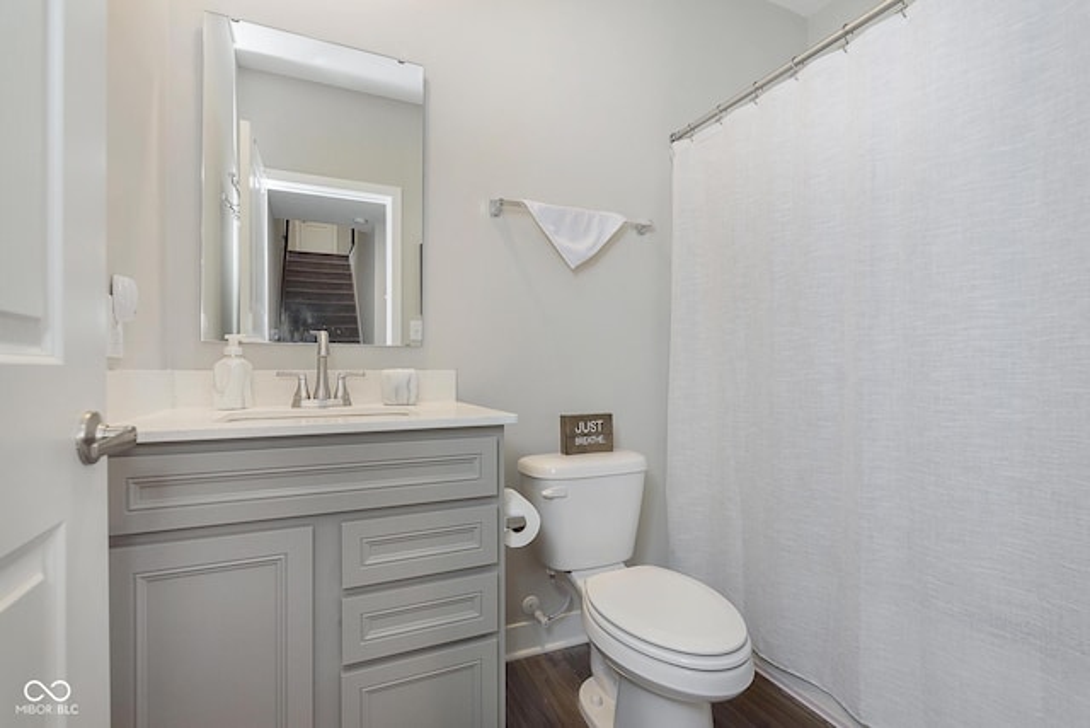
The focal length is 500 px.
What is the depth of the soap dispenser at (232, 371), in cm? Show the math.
Endpoints: (232, 333), (232, 410)
Actual span ≈ 20.6 cm
Span in pixels = 410 - 333 = 77 px
Depth = focal length * actual span / span in pixels = 500 * 20.6 / 77 = 133.8 cm
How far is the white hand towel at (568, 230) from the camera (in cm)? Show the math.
Endpoints: (531, 217), (626, 218)
Actual span ≈ 34.9 cm
Span in pixels = sqrt((626 - 531)^2 + (218 - 217)^2) = 95 px
Depth = focal length * actual span / span in pixels = 500 * 34.9 / 95 = 183.7 cm
